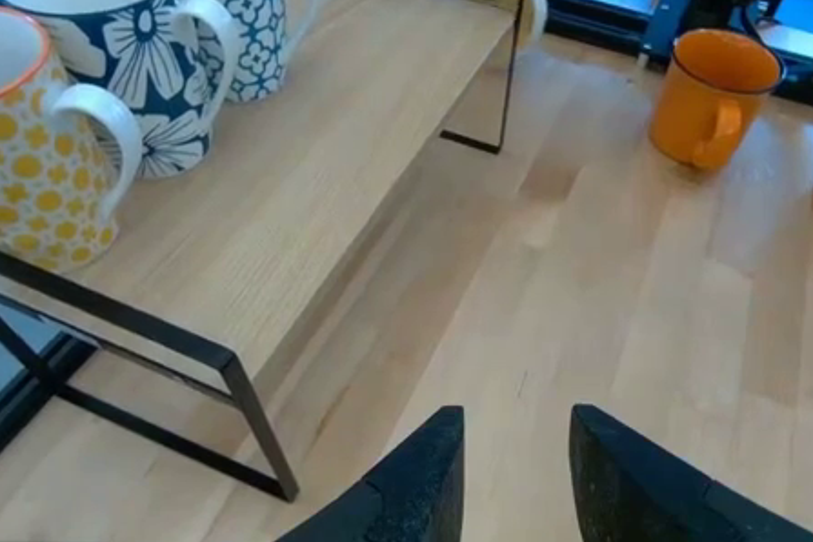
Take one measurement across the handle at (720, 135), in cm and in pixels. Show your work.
Real size: about 6.9 cm
Edge pixels: (706, 166), (737, 102)
Size in pixels = sqrt((737 - 706)^2 + (166 - 102)^2) = 71 px
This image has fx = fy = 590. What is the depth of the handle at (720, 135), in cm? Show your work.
Distance from the camera = focal length * real size / size in pixels = 590 * 6.9 / 71 = 57.3 cm
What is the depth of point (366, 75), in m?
0.433
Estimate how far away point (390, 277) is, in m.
0.514
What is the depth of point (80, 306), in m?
0.263
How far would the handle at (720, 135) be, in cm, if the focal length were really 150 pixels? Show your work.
Distance from the camera = focal length * real size / size in pixels = 150 * 6.9 / 71 = 14.6 cm
